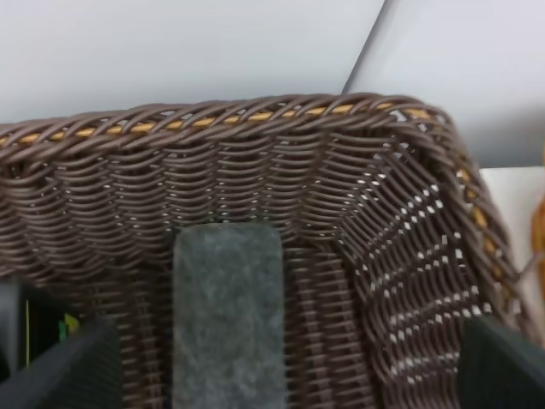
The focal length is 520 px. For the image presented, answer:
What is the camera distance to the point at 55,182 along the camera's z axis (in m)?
0.299

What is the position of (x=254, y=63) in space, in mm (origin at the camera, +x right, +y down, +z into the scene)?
(-13, -104, 385)

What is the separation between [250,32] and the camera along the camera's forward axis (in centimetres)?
36.0

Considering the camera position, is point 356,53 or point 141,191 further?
point 356,53

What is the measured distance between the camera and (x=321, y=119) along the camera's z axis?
0.300m

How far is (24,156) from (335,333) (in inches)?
9.17

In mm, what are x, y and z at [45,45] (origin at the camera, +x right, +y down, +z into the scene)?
(-148, -104, 345)

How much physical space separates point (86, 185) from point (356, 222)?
0.605 feet

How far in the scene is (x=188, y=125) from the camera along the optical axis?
29.0 cm

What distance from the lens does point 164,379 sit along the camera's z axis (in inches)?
13.91

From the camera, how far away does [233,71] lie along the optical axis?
1.277ft

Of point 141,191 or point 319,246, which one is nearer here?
point 141,191

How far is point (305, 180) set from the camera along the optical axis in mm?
350

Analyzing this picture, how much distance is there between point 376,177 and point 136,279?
184mm

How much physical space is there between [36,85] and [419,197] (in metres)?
0.276

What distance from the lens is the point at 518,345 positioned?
10.2 centimetres

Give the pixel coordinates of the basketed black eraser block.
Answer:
(228, 315)
